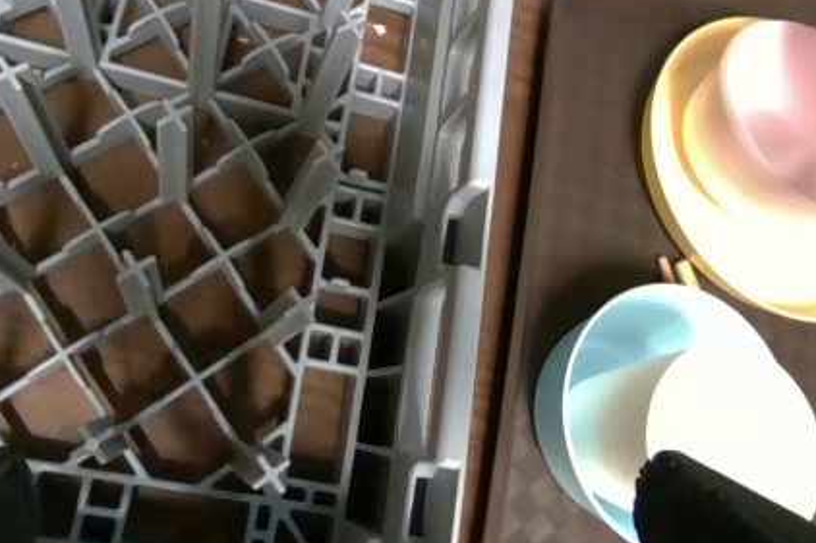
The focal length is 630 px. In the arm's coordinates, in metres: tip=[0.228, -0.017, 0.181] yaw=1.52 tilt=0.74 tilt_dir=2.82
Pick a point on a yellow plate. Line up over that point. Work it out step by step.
Yellow plate: pixel (813, 265)
Where the gripper would land: (222, 445)
Offset right in the picture: about 0.334 m
Offset up in the picture: about 0.101 m
Picture right, in the arm's axes = (cos(yaw), sin(yaw)) = (cos(1.52), sin(1.52)) = (0.051, 0.999)
Picture up, in the arm's axes = (-sin(yaw), cos(yaw)) = (-0.999, 0.051)
Move = offset right * picture right + offset up * picture up = 0.334 * (0.051, 0.999) + 0.101 * (-0.999, 0.051) = (-0.084, 0.339) m
Goal = tip + move = (0.228, -0.017) + (-0.084, 0.339) = (0.144, 0.322) m
Length of the move = sqrt((-0.084)^2 + 0.339^2) = 0.349 m
Lined up to begin with (within 0.02 m)? 0.349 >= 0.02, so no
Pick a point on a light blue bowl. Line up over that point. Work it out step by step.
Light blue bowl: pixel (662, 319)
Where the gripper would land: (222, 445)
Offset right in the picture: about 0.205 m
Offset up in the picture: about 0.059 m
Picture right, in the arm's axes = (cos(yaw), sin(yaw)) = (cos(1.52), sin(1.52)) = (0.051, 0.999)
Picture up, in the arm's axes = (-sin(yaw), cos(yaw)) = (-0.999, 0.051)
Move = offset right * picture right + offset up * picture up = 0.205 * (0.051, 0.999) + 0.059 * (-0.999, 0.051) = (-0.048, 0.208) m
Goal = tip + move = (0.228, -0.017) + (-0.048, 0.208) = (0.180, 0.191) m
Length of the move = sqrt((-0.048)^2 + 0.208^2) = 0.213 m
Lined up to begin with (within 0.02 m)? 0.213 >= 0.02, so no
